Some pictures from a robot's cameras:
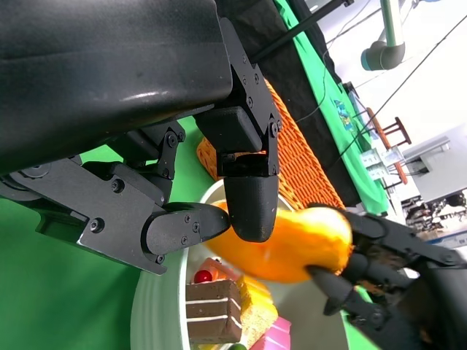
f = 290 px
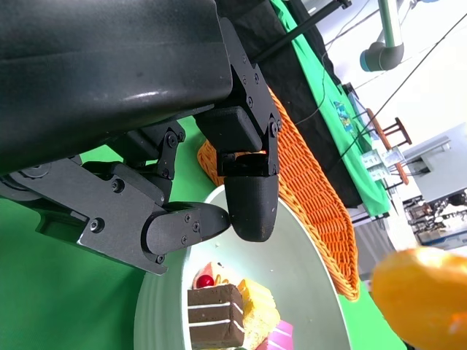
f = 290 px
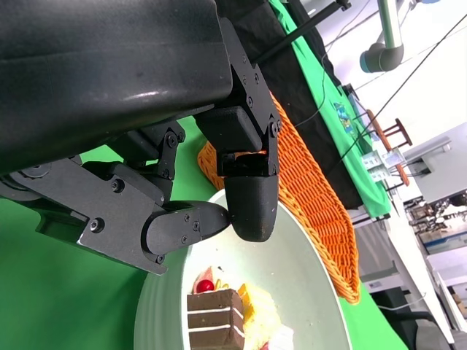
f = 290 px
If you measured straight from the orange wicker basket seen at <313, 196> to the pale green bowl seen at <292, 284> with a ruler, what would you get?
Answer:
206 millimetres
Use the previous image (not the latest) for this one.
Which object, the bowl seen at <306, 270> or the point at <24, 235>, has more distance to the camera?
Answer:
the bowl seen at <306, 270>
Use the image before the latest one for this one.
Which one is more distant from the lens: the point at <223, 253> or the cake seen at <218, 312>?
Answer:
the point at <223, 253>
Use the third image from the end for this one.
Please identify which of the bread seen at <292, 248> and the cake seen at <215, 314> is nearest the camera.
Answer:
the cake
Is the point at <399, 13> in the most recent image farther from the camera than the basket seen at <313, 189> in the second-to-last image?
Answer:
yes
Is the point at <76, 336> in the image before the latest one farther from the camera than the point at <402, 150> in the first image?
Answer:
no
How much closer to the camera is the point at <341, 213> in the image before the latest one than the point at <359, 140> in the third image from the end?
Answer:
564 millimetres
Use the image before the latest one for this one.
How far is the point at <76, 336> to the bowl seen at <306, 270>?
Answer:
221 millimetres
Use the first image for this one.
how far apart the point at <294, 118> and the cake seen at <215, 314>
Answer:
819 millimetres
